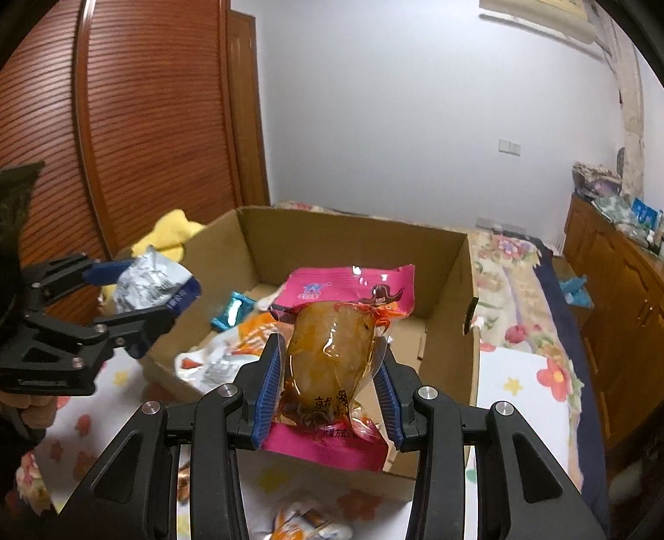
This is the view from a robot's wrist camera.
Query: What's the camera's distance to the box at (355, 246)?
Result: 309 millimetres.
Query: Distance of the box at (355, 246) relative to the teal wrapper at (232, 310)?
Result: 182 millimetres.
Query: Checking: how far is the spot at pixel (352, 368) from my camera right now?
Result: 94 millimetres.
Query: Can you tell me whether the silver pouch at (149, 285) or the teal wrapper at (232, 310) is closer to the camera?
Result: The silver pouch.
